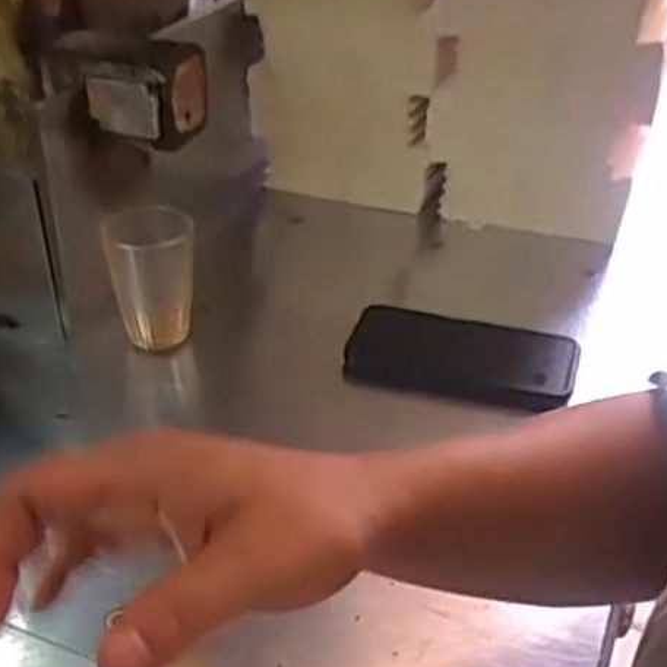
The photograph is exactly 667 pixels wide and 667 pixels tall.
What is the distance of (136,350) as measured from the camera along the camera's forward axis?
2.219 feet

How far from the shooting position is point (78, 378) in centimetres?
69.5

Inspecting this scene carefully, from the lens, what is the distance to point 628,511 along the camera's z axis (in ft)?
1.309

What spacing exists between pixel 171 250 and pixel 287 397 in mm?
148

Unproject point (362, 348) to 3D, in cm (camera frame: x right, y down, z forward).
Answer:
(1.9, 1.5, 67.4)

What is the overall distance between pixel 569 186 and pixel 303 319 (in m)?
0.259

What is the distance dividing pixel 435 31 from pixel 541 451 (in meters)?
0.495

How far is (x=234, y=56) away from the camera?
0.839m

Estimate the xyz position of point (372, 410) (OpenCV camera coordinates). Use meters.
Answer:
(0.029, 0.065, 0.719)

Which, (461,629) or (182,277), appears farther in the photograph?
(182,277)

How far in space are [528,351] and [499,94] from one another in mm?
235

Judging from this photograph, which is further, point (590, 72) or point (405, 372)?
point (590, 72)

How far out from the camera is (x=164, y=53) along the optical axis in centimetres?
63.9

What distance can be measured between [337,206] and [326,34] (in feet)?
0.491

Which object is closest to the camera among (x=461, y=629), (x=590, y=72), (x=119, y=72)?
(x=461, y=629)

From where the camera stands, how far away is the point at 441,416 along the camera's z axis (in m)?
0.726

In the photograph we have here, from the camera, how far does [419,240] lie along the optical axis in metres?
0.868

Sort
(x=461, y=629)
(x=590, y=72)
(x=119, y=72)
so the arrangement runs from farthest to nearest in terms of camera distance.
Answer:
1. (x=590, y=72)
2. (x=119, y=72)
3. (x=461, y=629)

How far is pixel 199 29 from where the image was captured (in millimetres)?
777

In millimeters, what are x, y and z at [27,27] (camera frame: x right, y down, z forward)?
(-222, -215, 656)

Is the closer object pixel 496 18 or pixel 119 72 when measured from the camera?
pixel 119 72

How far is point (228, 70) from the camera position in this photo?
0.843 m

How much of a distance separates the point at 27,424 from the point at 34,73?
0.258 metres
